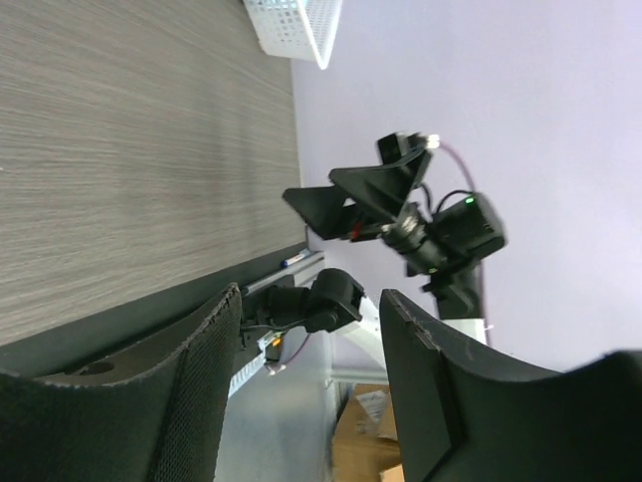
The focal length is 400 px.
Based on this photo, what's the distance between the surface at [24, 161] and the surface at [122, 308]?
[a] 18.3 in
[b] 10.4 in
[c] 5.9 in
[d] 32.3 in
c
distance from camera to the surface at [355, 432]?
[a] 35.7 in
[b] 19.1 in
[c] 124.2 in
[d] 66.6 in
a
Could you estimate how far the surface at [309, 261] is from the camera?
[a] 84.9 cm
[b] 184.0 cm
a
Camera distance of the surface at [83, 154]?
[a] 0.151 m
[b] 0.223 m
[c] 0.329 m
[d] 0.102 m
c
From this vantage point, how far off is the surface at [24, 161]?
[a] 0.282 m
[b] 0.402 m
a
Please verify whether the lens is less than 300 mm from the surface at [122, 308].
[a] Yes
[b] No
b
